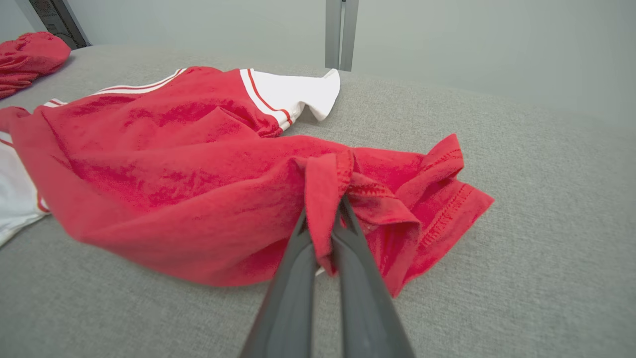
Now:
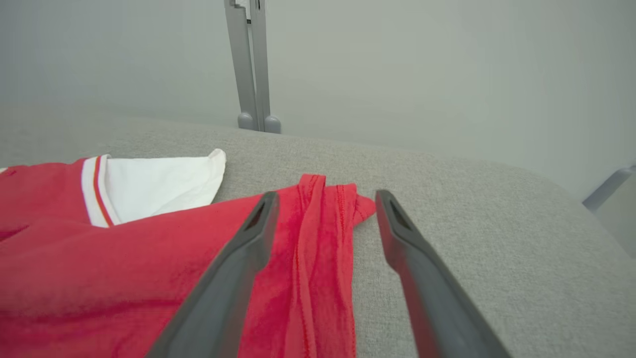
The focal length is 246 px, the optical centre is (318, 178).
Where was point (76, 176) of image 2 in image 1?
[236, 77]
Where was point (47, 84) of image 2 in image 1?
[165, 39]
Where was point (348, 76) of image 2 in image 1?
[433, 34]
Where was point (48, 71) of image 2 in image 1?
[168, 26]
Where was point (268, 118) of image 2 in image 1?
hidden
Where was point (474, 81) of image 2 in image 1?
[566, 43]
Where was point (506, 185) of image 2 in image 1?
[588, 125]
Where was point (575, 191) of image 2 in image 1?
out of view
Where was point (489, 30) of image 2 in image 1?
out of view
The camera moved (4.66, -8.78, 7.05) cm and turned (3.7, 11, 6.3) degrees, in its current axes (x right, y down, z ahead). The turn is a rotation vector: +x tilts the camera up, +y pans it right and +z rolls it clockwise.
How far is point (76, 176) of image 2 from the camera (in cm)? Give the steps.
Match in image 1: (236, 77)
Lens distortion: too large to triangulate
Depth ≈ 20.7 cm
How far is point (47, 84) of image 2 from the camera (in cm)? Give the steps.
Match in image 1: (165, 39)
Lens distortion: too large to triangulate
Depth ≈ 62.0 cm
